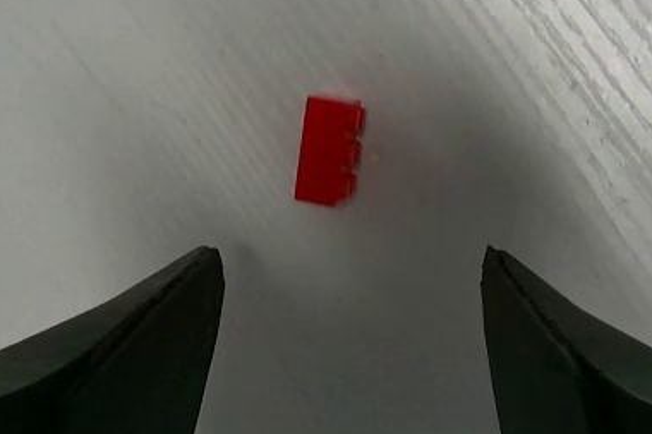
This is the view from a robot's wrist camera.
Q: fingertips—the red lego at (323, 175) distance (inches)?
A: 0.8 in
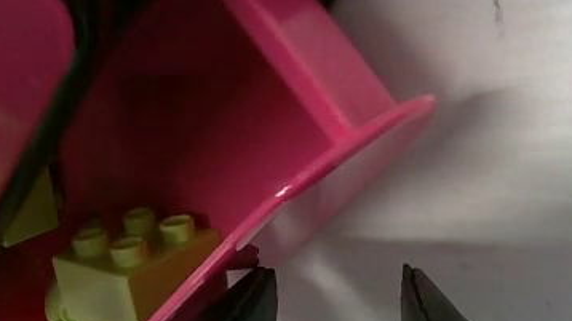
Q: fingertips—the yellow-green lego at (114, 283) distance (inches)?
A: 2.2 in
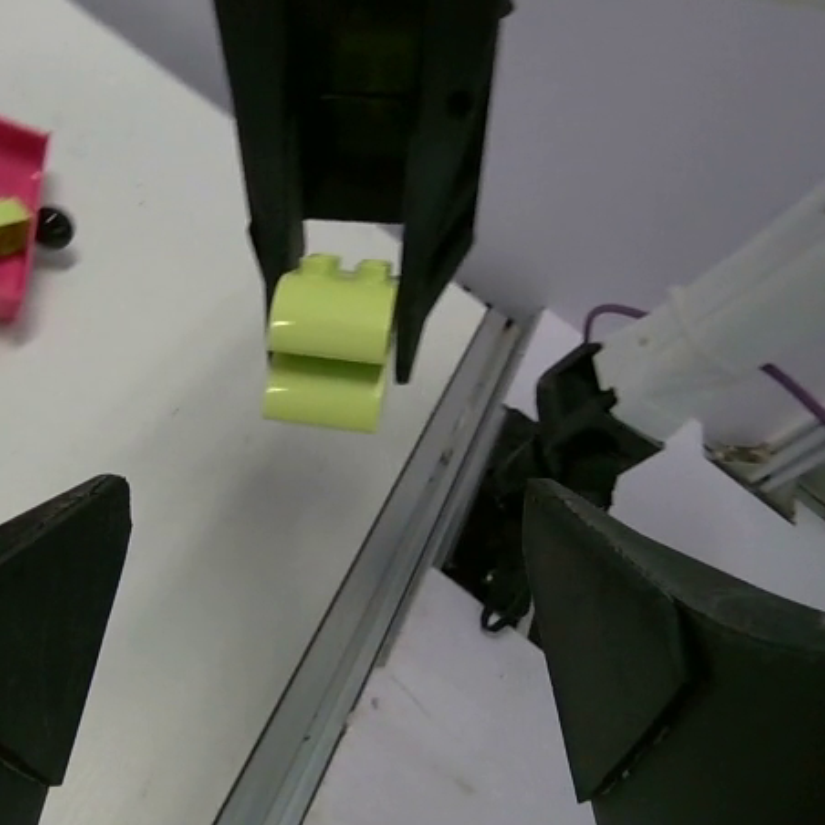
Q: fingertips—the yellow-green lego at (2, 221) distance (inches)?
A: 16.1 in
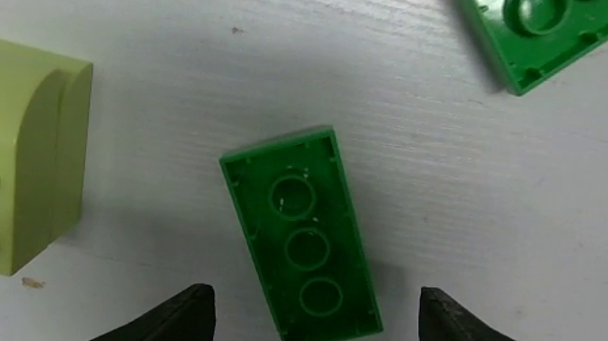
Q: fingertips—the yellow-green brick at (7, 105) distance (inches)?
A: 3.5 in
